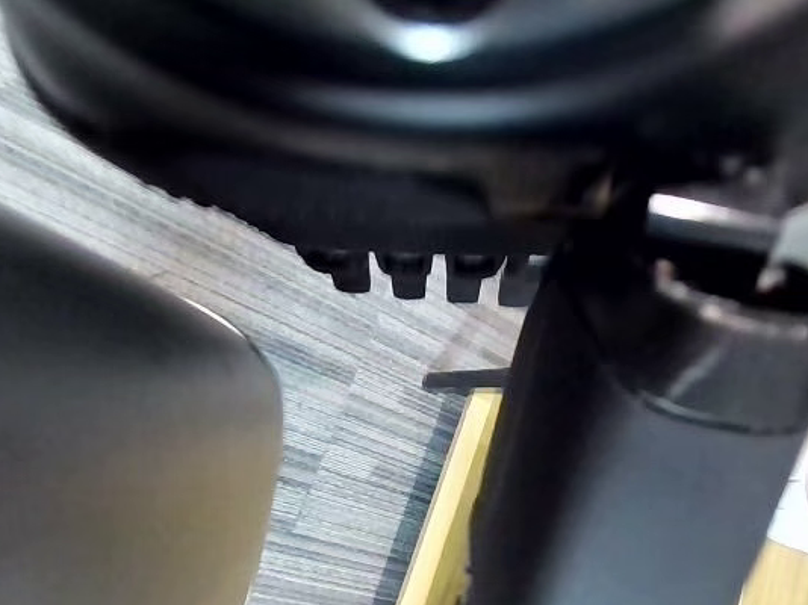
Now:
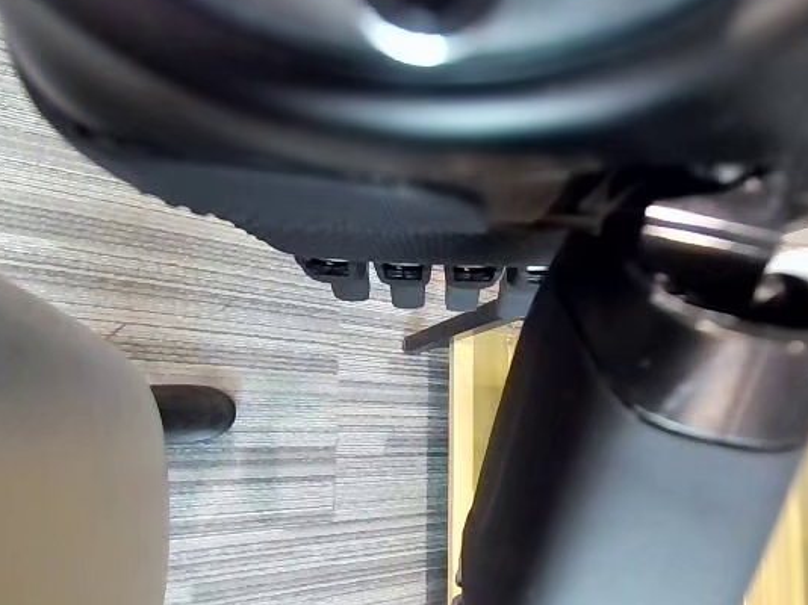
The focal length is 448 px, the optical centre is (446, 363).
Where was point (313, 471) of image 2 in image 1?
[291, 474]
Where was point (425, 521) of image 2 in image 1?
[384, 564]
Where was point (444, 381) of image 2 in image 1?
[450, 428]
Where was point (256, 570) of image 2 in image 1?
hidden
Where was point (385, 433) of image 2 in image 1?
[375, 460]
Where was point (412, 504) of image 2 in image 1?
[376, 542]
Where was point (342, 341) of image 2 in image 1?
[366, 356]
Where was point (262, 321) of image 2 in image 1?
[297, 312]
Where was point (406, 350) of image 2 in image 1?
[425, 385]
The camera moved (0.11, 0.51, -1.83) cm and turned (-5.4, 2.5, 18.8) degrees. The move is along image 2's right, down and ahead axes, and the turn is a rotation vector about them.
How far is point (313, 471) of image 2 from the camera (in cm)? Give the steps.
Same point in image 1: (291, 474)
Lens distortion: small
Corrected for the turn = (291, 474) rotated by (5.4, -2.5, -18.8) degrees = (310, 478)
Disparity in y = 478 - 471 = 7 px, too small to triangulate
Estimated depth ≈ 59.6 cm
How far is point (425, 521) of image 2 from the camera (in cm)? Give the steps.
Same point in image 1: (384, 564)
Lens distortion: small
Corrected for the turn = (384, 564) rotated by (5.4, -2.5, -18.8) degrees = (426, 528)
Disparity in y = 528 - 521 = 7 px, too small to triangulate
Estimated depth ≈ 67.5 cm
